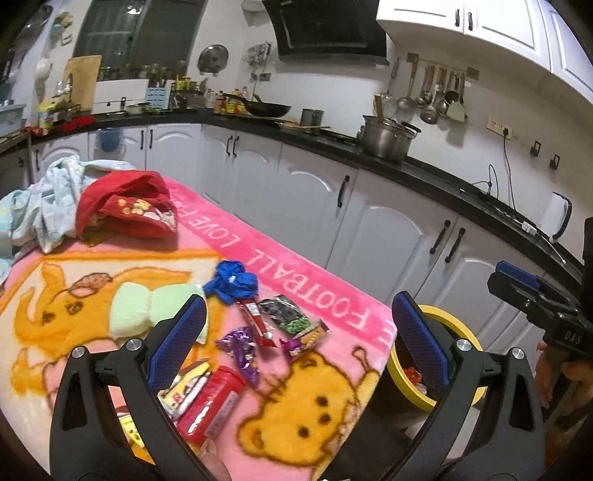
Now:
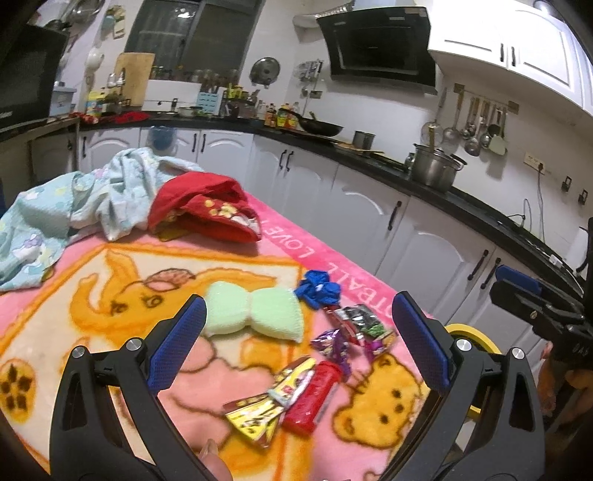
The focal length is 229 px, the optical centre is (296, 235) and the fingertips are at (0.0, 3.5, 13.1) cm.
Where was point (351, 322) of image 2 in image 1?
[265, 318]
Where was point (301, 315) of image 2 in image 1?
[208, 313]
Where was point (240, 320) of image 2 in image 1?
[138, 322]
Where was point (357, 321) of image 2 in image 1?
[275, 316]
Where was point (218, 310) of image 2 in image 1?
[119, 312]
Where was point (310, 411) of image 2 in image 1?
[200, 422]
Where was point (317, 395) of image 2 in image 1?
[208, 405]
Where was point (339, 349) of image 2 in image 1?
[242, 351]
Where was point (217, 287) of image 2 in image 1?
[123, 288]
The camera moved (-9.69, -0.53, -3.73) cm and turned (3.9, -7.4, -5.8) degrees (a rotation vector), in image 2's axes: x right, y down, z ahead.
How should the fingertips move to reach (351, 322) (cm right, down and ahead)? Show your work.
Match in image 1: (265, 318)
Lens distortion: too large to triangulate
Depth ≈ 30.0 cm
Right of the camera ≈ 7.8 cm
Down from the camera ≈ 12.4 cm
From the fingertips = (right, down, depth) − fingertips = (7.8, 12.4, 30.0) − (0.0, 3.5, 13.1) = (7.8, 8.9, 16.9) cm
Between the fingers? no
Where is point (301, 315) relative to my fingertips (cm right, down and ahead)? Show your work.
Match in image 1: (208, 313)
Lens distortion: too large to triangulate
Depth ≈ 30.5 cm
Right of the camera ≈ 0.8 cm
Down from the camera ≈ 11.2 cm
From the fingertips = (right, down, depth) − fingertips = (0.8, 11.2, 30.5) − (0.0, 3.5, 13.1) = (0.8, 7.7, 17.4) cm
Between the fingers? no
